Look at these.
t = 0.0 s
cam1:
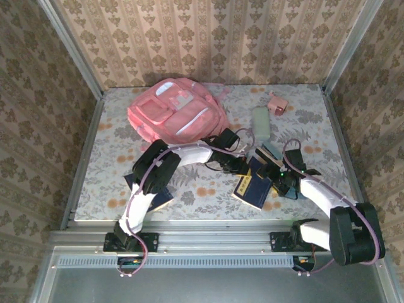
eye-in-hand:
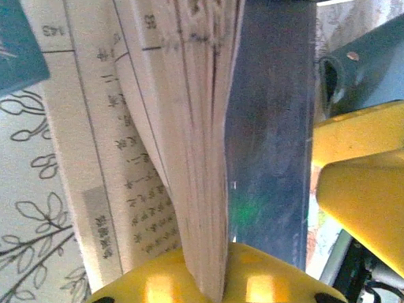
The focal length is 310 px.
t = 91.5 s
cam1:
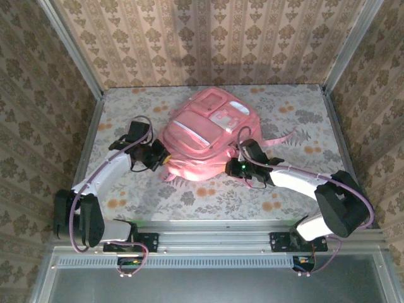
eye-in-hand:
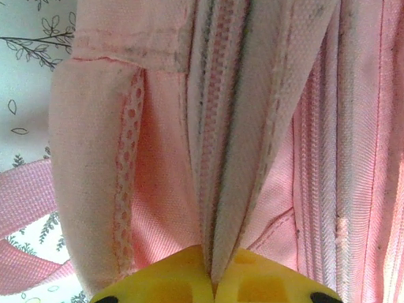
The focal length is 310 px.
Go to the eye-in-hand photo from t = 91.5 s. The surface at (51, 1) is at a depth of 0.13 metres.
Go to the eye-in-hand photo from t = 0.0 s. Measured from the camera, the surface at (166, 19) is 0.06 metres away.
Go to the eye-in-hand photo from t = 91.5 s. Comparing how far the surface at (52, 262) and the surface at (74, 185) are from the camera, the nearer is the surface at (74, 185).
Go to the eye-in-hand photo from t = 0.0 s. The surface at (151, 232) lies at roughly 0.10 metres from the camera.
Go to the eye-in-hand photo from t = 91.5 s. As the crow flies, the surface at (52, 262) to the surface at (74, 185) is 0.12 metres.
